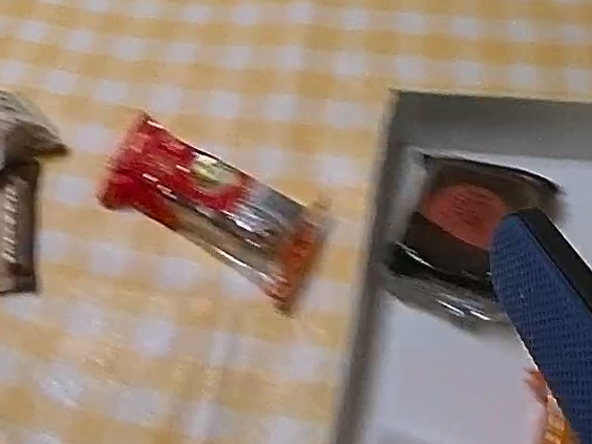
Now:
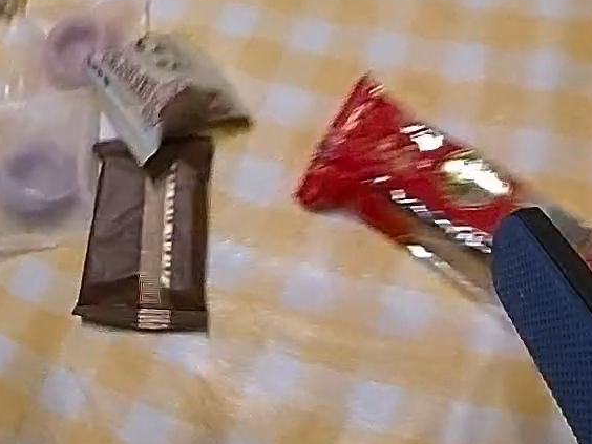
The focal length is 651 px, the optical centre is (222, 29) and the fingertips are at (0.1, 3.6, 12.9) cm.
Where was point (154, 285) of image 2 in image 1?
out of view
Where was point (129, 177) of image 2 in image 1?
out of view
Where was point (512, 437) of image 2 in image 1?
[260, 356]
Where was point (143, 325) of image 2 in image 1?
out of view
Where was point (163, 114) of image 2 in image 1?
[5, 141]
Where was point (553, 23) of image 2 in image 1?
[291, 74]
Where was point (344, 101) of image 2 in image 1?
[134, 131]
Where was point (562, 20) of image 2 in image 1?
[297, 71]
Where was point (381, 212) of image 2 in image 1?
[156, 204]
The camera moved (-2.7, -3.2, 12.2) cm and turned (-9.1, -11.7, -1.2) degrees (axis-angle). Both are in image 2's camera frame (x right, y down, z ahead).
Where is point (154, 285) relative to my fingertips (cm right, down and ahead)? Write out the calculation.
Match in image 1: out of view, so can't triangulate
Depth by eye ≈ 24.9 cm
Right of the camera ≈ -2.8 cm
Down from the camera ≈ 10.4 cm
Offset = (right, down, depth) - fingertips = (-2.8, 10.4, 24.9) - (0.1, 3.6, 12.9) = (-2.9, 6.8, 12.0) cm
If I closed now, would that point be between the fingertips? no
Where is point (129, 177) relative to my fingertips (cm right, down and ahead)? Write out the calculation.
Match in image 1: out of view, so can't triangulate
Depth by eye ≈ 27.5 cm
Right of the camera ≈ -4.0 cm
Down from the camera ≈ 6.5 cm
Offset = (right, down, depth) - fingertips = (-4.0, 6.5, 27.5) - (0.1, 3.6, 12.9) = (-4.1, 2.9, 14.6) cm
If I closed now, would that point be between the fingertips? no
